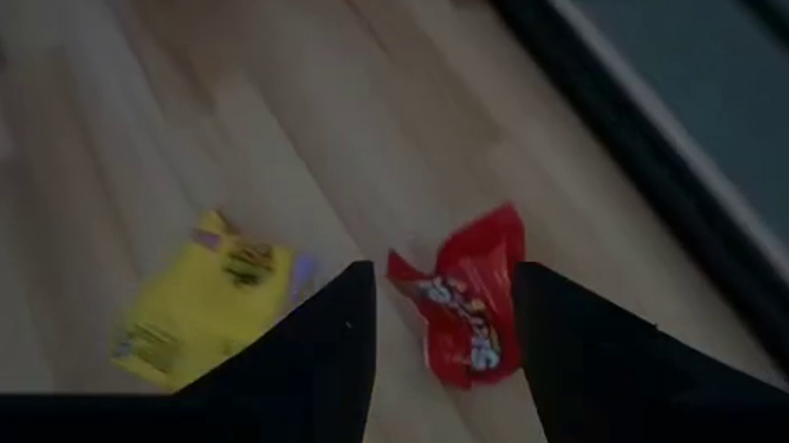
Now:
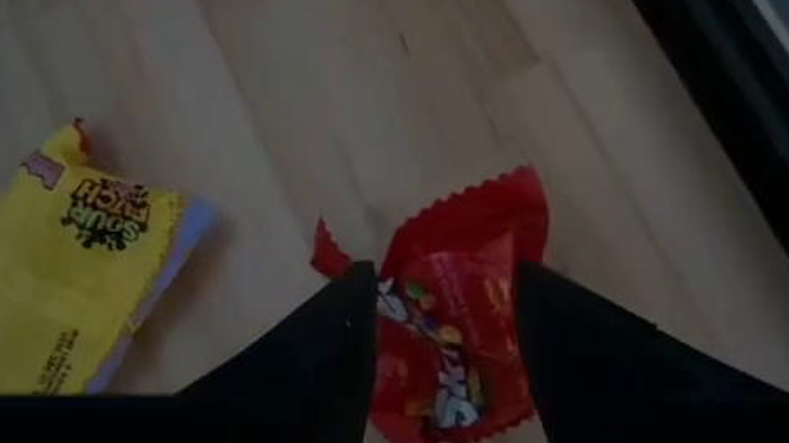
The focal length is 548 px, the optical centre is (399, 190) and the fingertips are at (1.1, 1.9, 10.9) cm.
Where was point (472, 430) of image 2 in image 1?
[496, 371]
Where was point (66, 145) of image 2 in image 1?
[217, 222]
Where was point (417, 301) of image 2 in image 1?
[456, 287]
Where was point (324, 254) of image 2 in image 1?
[397, 268]
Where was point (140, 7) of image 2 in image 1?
[238, 127]
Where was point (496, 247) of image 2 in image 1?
[496, 252]
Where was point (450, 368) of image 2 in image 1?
[478, 331]
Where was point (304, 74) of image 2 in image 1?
[356, 157]
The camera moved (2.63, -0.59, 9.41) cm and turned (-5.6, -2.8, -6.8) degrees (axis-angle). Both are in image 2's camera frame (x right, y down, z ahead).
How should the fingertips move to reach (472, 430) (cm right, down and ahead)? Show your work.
Same point in image 1: (496, 371)
Lens distortion: small
Without the rotation = (496, 371) rotated by (5.6, 2.8, 6.8) degrees = (502, 326)
Shift in y = 326 − 430 = -104 px
Pixels from centre = 326 − 190 = 136 px
Depth = (focal length × move down − pixels from centre × move ahead) / shift = (548 × (-0.59) − 136 × 9.41) / (-104) = (-323.32 − 1279.76) / (-104) = -1603.08 / (-104) = 15.4 cm
Right of the camera = (x − centre x) × depth / focal length = (472 − 399) × 15.4 / 548 = 2.1 cm
Down from the camera = (y − centre y) × depth / focal length = (430 − 190) × 15.4 / 548 = 6.7 cm
Offset = (right, down, depth) − fingertips = (2.1, 6.7, 15.4) − (1.1, 1.9, 10.9) = (1.0, 4.8, 4.5) cm
Is that point where the fingertips would close? no
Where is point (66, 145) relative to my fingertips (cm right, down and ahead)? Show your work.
Same point in image 1: (217, 222)
Lens distortion: small
Without the rotation = (217, 222) rotated by (5.6, 2.8, 6.8) degrees = (247, 149)
Shift in x = 247 − 66 = 181 px
Pixels from centre = 247 − 399 = -152 px
Depth = (focal length × move right − pixels from centre × move ahead) / shift = (548 × 2.63 − (-152) × 9.41) / 181 = (1441.24 − (-1430.32)) / 181 = 2871.56 / 181 = 15.9 cm
Right of the camera = (x − centre x) × depth / focal length = (66 − 399) × 15.9 / 548 = -9.7 cm
Down from the camera = (y − centre y) × depth / focal length = (145 − 190) × 15.9 / 548 = -1.3 cm
Offset = (right, down, depth) − fingertips = (-9.7, -1.3, 15.9) − (1.1, 1.9, 10.9) = (-10.8, -3.2, 5.0) cm
Is that point where the fingertips would close? no
